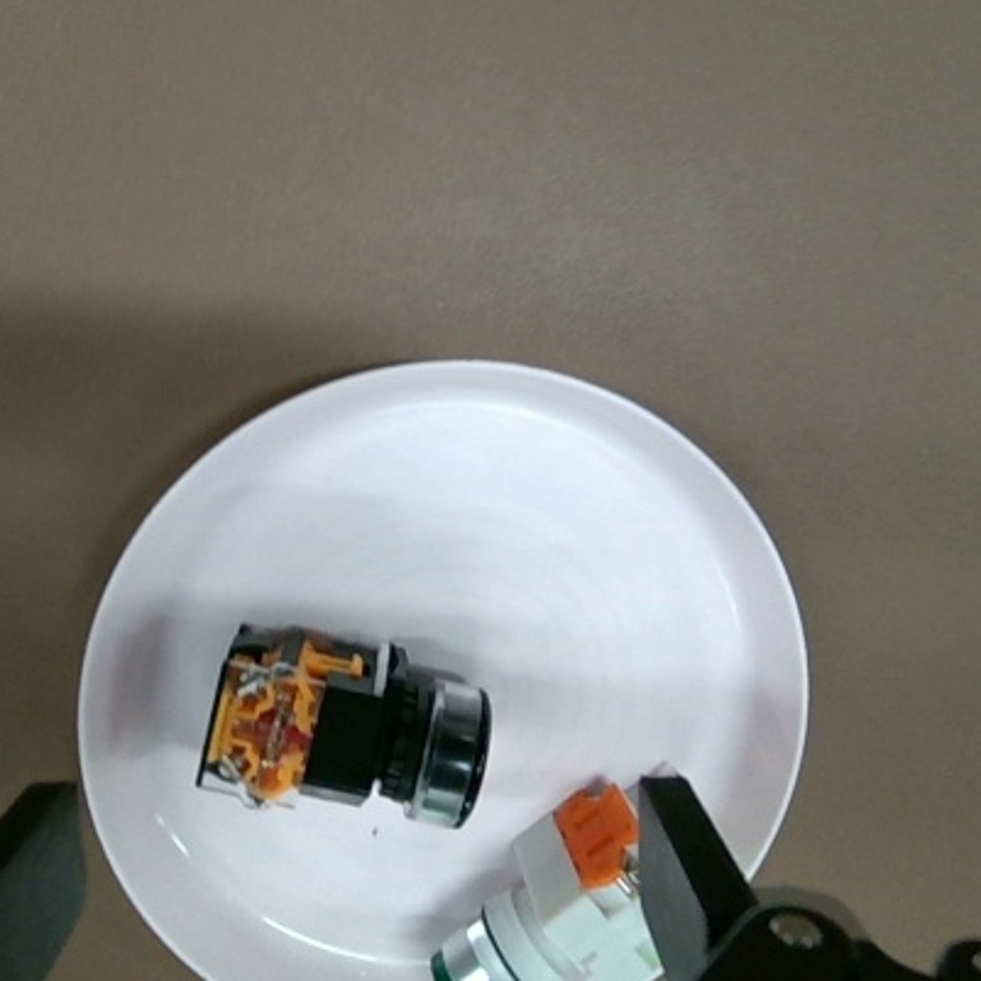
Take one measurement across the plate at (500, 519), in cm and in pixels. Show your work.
Actual span: about 18.3 cm
Edges: (108, 854), (752, 513)
Apparent span = sqrt((752 - 108)^2 + (854 - 513)^2) = 729 px
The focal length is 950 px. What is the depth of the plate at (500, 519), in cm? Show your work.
Distance = focal length * actual span / apparent span = 950 * 18.3 / 729 = 23.8 cm
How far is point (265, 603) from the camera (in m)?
0.24
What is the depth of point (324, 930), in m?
0.26
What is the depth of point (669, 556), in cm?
24.7
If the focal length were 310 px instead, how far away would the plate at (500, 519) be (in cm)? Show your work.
Distance = focal length * actual span / apparent span = 310 * 18.3 / 729 = 7.8 cm
